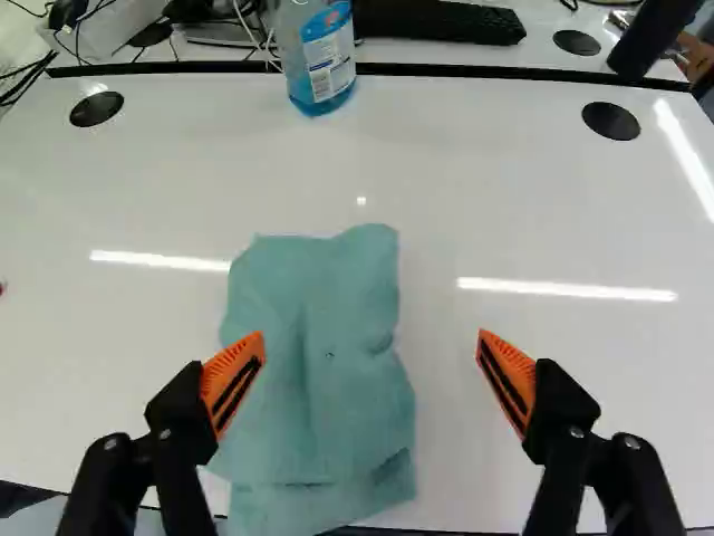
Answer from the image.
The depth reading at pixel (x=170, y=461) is 94 mm.
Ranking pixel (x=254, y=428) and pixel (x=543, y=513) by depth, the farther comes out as pixel (x=254, y=428).
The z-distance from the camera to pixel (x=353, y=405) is 217 mm.
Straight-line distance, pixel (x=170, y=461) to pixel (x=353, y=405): 143 mm.
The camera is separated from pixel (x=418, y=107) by 419 mm.
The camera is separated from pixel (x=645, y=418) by 237 mm.
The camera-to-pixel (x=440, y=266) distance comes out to 304 mm.
